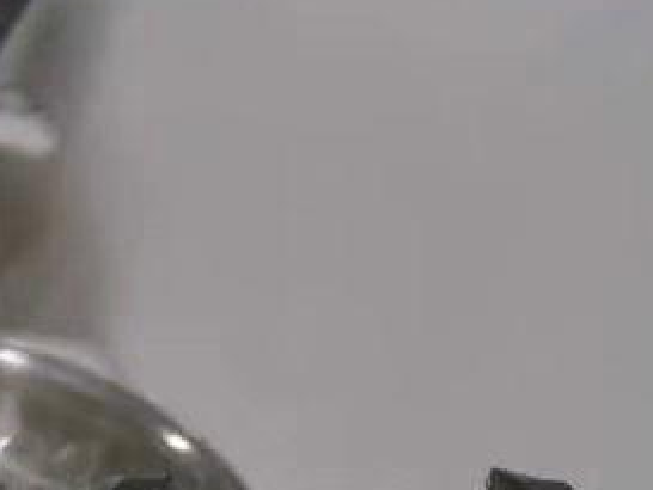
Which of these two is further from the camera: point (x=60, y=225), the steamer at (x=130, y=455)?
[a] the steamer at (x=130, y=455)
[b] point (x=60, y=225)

b

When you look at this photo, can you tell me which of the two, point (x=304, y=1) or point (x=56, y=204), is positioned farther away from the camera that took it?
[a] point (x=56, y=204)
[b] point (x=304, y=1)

a

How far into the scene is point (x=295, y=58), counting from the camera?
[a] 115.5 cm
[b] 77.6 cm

b

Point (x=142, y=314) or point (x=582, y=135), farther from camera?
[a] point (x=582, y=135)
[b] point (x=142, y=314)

b

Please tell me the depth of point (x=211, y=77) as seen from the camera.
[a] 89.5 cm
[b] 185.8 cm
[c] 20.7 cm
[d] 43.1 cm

a

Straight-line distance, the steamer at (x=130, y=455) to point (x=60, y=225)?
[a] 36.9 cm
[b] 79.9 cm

b

